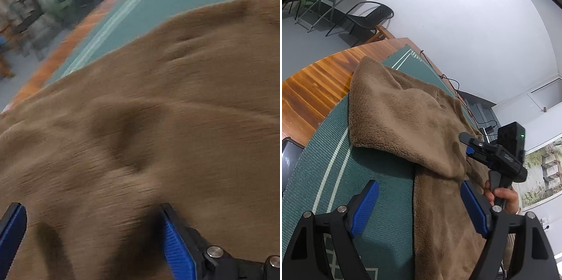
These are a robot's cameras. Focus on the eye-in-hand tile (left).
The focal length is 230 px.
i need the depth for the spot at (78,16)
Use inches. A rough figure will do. 87 in from the camera.
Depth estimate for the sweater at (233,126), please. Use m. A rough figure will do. It's roughly 0.11 m from the lens.
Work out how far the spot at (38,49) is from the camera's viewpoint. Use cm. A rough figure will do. The depth is 231 cm.
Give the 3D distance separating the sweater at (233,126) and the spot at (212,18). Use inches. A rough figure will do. Just about 5 in.
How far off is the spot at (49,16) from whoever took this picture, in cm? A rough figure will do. 233 cm or so.
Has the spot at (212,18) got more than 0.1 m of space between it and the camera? yep
